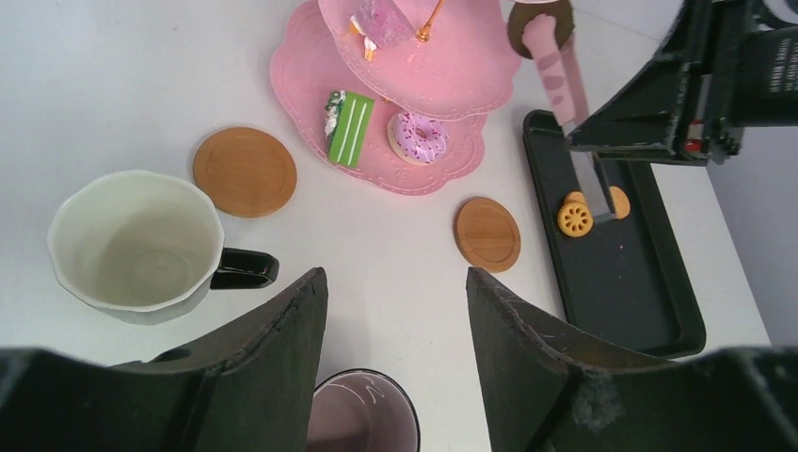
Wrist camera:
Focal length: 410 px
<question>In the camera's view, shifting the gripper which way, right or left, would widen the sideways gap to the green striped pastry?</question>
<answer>right</answer>
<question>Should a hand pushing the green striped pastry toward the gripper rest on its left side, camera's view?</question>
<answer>yes</answer>
